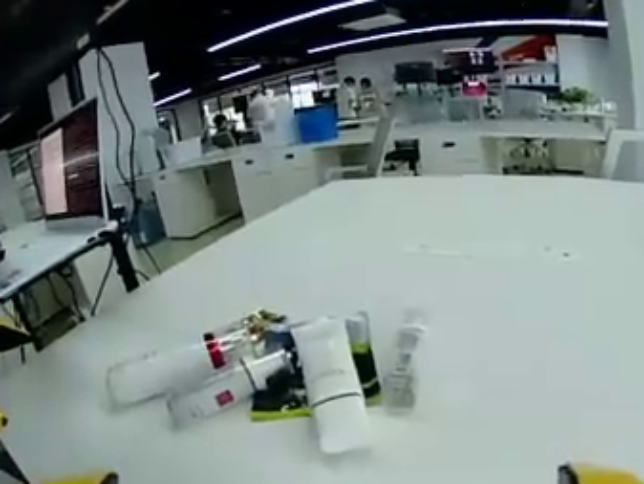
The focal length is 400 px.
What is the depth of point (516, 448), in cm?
25.7
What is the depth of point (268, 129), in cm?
297.7
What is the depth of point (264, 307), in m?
0.539
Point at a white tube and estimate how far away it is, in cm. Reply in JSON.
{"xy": [325, 354], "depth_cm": 36.5}
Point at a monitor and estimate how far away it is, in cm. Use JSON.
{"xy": [69, 154], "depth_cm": 63.6}
